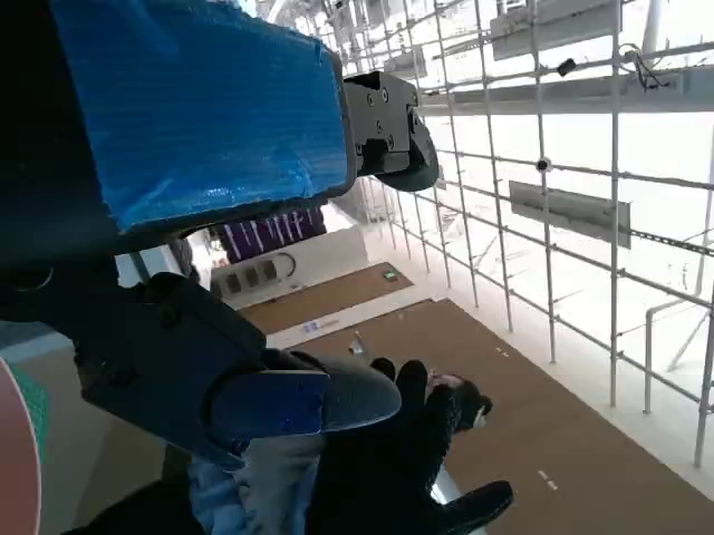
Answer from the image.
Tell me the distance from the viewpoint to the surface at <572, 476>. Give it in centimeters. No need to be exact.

The depth is 223 cm.

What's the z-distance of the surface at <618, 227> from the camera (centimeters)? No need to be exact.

Its depth is about 274 cm.

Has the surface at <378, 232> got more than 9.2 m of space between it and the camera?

no

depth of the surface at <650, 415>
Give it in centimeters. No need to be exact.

The depth is 260 cm.

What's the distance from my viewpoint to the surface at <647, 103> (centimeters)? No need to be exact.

Maybe 223 cm.

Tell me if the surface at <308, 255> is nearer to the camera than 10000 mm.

yes

